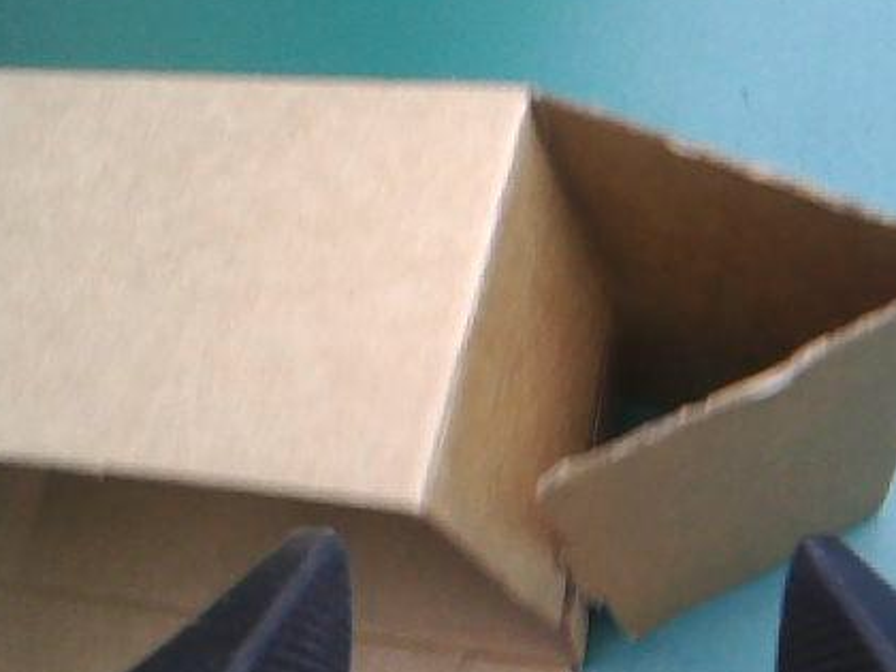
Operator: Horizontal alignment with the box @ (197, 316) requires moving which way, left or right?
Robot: left
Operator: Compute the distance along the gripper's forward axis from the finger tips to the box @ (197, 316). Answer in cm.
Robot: 11.5
